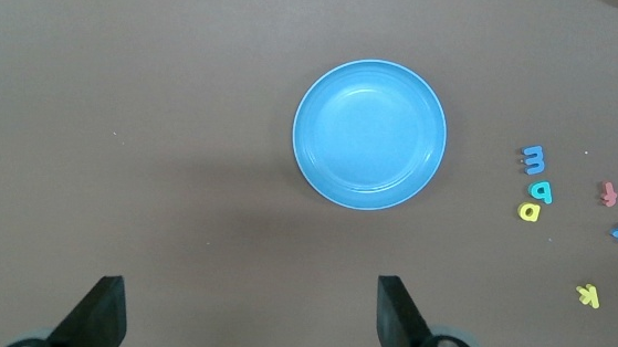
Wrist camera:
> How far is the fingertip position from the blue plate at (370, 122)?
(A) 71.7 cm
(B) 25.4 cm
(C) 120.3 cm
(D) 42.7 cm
(D) 42.7 cm
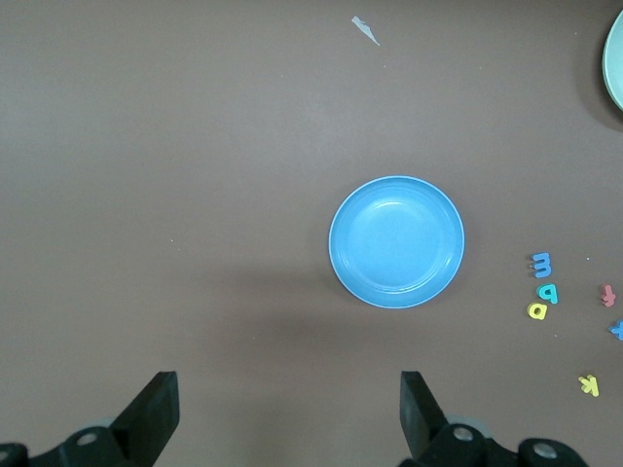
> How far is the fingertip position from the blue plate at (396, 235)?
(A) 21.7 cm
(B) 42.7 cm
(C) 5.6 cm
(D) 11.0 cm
(B) 42.7 cm
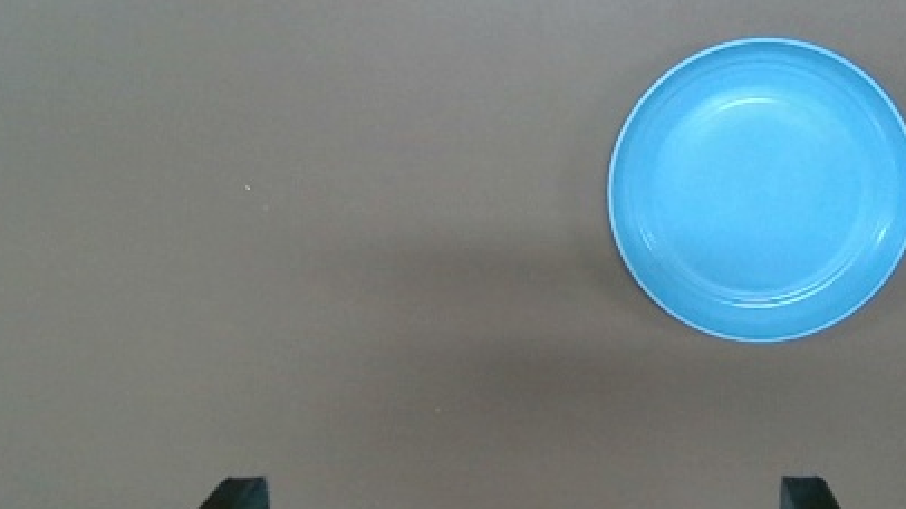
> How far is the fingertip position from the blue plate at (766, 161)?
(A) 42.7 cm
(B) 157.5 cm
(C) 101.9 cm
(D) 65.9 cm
(A) 42.7 cm
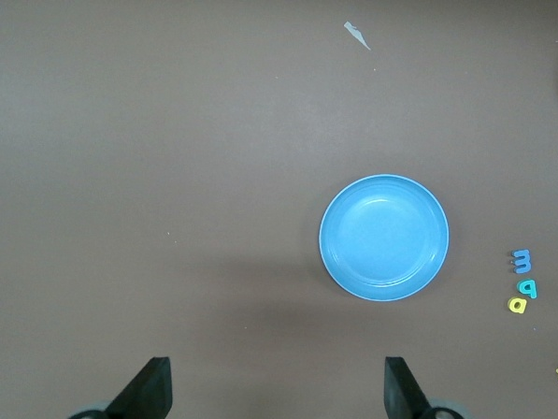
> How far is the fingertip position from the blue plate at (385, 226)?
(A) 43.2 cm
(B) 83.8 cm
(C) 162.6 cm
(A) 43.2 cm
